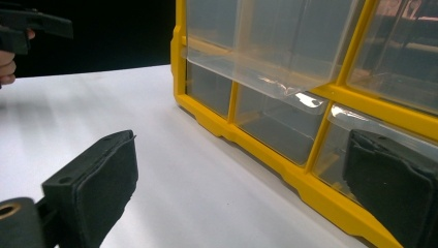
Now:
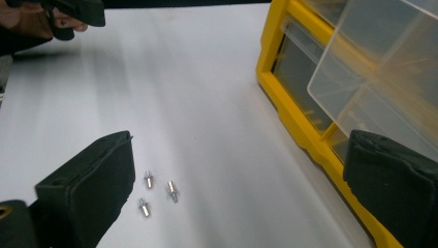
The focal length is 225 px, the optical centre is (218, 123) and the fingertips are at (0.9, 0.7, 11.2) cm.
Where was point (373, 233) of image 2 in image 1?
[280, 171]
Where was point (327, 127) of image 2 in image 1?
[230, 112]
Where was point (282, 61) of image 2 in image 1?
[192, 85]
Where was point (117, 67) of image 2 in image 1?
[46, 113]
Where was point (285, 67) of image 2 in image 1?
[195, 89]
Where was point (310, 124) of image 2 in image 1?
[218, 116]
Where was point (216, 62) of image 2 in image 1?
[141, 99]
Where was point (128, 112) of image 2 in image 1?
[59, 141]
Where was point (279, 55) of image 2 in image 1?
[188, 80]
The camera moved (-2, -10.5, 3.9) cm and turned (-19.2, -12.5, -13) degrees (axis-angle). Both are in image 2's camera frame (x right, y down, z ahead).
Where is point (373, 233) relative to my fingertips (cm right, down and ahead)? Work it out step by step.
In image 1: (280, 171)
Lens distortion: small
Corrected for the turn = (280, 171) rotated by (19.2, 12.5, 13) degrees = (330, 115)
Disparity in y = 115 - 233 = -118 px
Pixels from centre = 115 - 123 = -8 px
Depth = (focal length * move down - pixels from centre * move ahead) / disparity = (225 * (-10.5) - (-8) * 3.9) / (-118) = (-2362.5 - (-31.2)) / (-118) = -2331.3 / (-118) = 19.8 cm
Right of the camera = (x - centre x) * depth / focal length = (373 - 218) * 19.8 / 225 = 13.6 cm
Down from the camera = (y - centre y) * depth / focal length = (233 - 123) * 19.8 / 225 = 9.7 cm
Offset = (right, down, depth) - fingertips = (13.6, 9.7, 19.8) - (0.9, 0.7, 11.2) = (12.7, 9.0, 8.6) cm
Between the fingers? no
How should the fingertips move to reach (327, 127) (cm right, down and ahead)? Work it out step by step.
In image 1: (230, 112)
Lens distortion: small
Corrected for the turn = (230, 112) rotated by (19.2, 12.5, 13) degrees = (295, 40)
Disparity in y = 40 - 127 = -87 px
Pixels from centre = 40 - 123 = -83 px
Depth = (focal length * move down - pixels from centre * move ahead) / disparity = (225 * (-10.5) - (-83) * 3.9) / (-87) = (-2362.5 - (-323.7)) / (-87) = -2038.8 / (-87) = 23.4 cm
Right of the camera = (x - centre x) * depth / focal length = (327 - 218) * 23.4 / 225 = 11.3 cm
Down from the camera = (y - centre y) * depth / focal length = (127 - 123) * 23.4 / 225 = 0.4 cm
Offset = (right, down, depth) - fingertips = (11.3, 0.4, 23.4) - (0.9, 0.7, 11.2) = (10.4, -0.3, 12.2) cm
Between the fingers? no
